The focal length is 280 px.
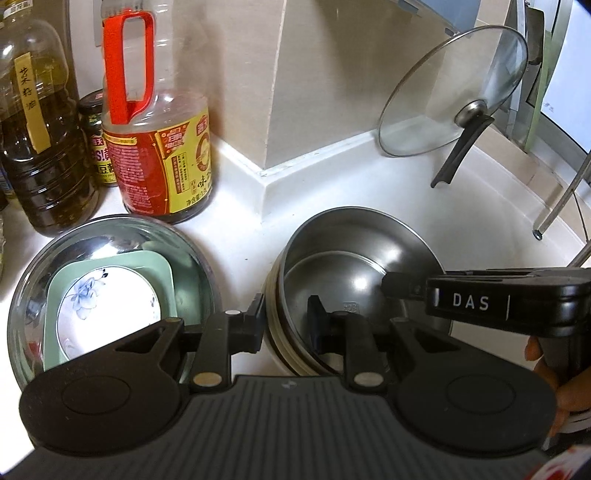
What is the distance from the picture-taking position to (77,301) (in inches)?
7.66

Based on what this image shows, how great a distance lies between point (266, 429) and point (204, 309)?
173 mm

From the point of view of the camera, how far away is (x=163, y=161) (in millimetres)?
227

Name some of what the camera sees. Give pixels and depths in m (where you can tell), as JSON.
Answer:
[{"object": "white flowered plate", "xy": [111, 310], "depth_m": 0.203}, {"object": "dark oil bottle", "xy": [41, 140]}, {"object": "small jar", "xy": [98, 147], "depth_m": 0.269}, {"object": "large steel bowl", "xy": [185, 250], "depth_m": 0.233}, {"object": "glass pan lid", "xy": [454, 92]}, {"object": "red-handled sauce bottle", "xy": [155, 147], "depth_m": 0.214}]

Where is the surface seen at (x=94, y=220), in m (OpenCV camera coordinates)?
(-0.202, -0.014, 0.235)

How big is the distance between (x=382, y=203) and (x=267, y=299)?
0.946 ft

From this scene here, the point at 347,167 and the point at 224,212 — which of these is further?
the point at 347,167

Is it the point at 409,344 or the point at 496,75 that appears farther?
the point at 496,75

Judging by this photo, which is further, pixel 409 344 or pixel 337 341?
pixel 337 341

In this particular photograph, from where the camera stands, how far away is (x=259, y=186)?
0.930ft

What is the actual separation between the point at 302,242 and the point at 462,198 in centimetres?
41.2

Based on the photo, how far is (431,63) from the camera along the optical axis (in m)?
0.400

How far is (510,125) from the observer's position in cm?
40.9

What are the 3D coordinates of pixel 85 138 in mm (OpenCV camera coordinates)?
(-245, -115, 252)

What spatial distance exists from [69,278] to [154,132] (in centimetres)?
17.3

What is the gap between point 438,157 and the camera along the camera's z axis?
0.526m

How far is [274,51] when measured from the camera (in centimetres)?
19.4

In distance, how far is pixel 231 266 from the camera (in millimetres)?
271
